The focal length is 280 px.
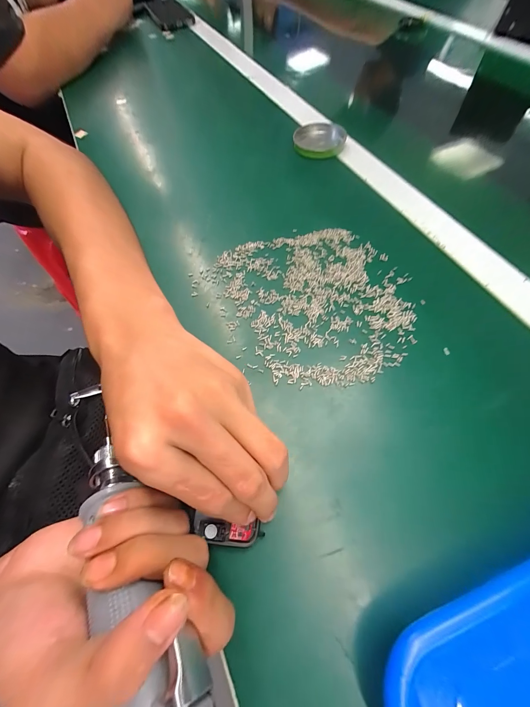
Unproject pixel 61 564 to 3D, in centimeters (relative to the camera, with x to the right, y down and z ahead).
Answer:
(-10.5, 10.9, 14.3)

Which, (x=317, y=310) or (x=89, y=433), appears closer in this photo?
(x=317, y=310)

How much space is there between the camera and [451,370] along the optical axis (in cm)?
21.6

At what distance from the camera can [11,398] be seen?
0.887 ft

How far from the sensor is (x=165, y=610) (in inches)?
4.17

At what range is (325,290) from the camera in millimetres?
250

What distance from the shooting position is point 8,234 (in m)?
1.284

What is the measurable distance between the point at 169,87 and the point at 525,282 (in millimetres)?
881

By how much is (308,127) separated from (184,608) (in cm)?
47.8

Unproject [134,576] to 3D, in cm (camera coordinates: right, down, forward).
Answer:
(-5.8, 9.8, 12.3)

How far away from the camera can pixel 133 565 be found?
0.123 meters

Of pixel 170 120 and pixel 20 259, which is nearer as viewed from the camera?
pixel 170 120

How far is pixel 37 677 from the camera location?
0.323ft

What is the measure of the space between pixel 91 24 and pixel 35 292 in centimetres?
100.7

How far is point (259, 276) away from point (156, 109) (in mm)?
887

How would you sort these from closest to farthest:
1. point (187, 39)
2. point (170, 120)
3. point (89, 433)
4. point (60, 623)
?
point (60, 623) < point (89, 433) < point (187, 39) < point (170, 120)

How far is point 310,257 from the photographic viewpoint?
0.269 metres

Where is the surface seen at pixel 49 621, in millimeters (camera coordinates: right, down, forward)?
(-89, 111, 115)

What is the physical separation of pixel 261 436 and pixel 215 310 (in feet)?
0.479

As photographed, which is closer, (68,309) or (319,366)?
(319,366)

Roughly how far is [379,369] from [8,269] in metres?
1.777

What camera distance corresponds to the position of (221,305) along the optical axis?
250mm

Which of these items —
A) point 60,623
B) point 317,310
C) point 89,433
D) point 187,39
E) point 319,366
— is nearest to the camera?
point 60,623
